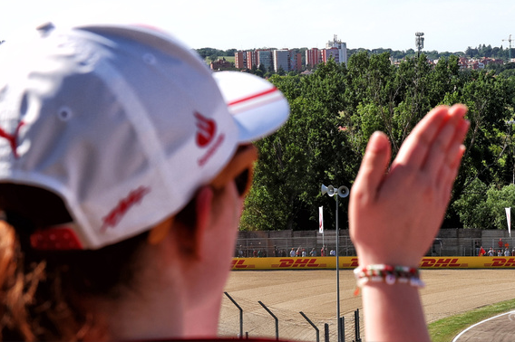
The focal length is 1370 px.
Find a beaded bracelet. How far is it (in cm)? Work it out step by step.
Position in the image: (387, 275)
Opposite edges: (354, 275), (422, 279)
Span in the image = sqrt((422 - 354)**2 + (279 - 275)**2) = 68 px
Real span ~ 5.6 cm
Depth = focal length * real span / span in the image = 1370 * 5.6 / 68 = 112.8 cm
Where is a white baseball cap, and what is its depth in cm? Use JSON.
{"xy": [108, 123], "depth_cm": 111.3}
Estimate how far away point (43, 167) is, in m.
1.113
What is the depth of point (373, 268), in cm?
114.3
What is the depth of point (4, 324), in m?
1.112
